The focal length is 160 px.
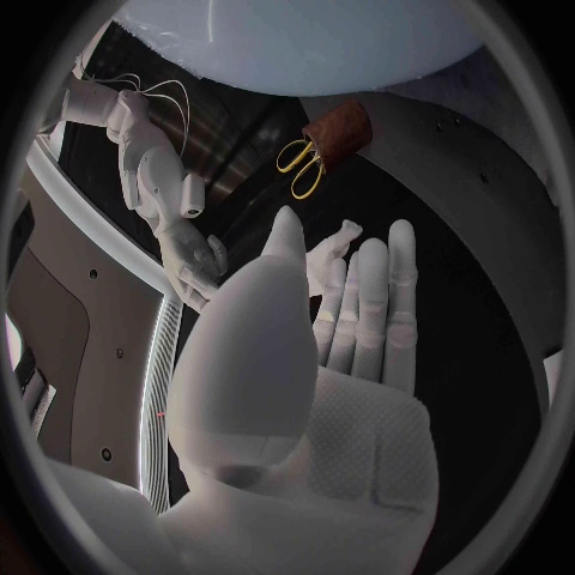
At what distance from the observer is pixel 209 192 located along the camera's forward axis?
0.94 meters

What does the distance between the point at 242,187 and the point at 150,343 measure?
1.11 meters

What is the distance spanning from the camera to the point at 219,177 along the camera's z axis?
0.90m

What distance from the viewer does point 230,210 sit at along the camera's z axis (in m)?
1.04

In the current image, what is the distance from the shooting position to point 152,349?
0.91m

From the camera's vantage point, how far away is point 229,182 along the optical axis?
3.059 feet

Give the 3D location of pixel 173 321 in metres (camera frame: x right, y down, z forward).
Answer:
(-0.945, 0.212, 1.119)

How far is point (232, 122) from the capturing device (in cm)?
70.4

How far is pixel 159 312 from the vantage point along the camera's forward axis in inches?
41.19

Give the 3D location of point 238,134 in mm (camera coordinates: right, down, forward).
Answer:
(-290, -717, 756)

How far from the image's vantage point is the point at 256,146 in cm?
82.3

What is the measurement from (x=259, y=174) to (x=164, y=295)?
106.7 cm

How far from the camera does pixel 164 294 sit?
112.1cm

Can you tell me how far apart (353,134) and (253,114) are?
2.667ft

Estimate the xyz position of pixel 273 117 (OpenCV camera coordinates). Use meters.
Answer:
(-0.087, -0.779, 0.727)

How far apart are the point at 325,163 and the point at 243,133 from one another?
822 mm

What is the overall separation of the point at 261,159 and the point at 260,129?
15.2 centimetres

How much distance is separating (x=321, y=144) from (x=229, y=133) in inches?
33.13
